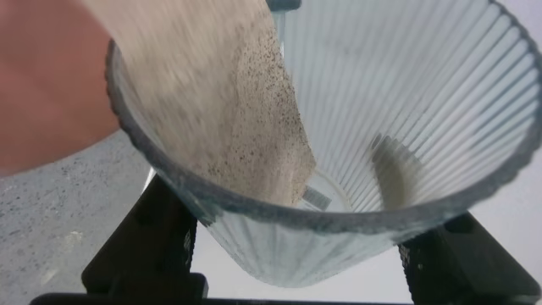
The estimated depth of the spot at (124, 235) from the camera is 7.3 centimetres.
The spot at (83, 153) and the spot at (159, 251) differ in depth, and the closer of them is the spot at (159, 251).
The real-world distance between the spot at (82, 246) and the spot at (131, 227) is approximately 26.9 centimetres.
Measured from the camera, the farther of the spot at (82, 246) and the spot at (139, 178) is the spot at (139, 178).
The spot at (131, 227) sits 7.6 centimetres from the camera.
The distance from the camera to the spot at (118, 183) comes out to 28.3 centimetres.
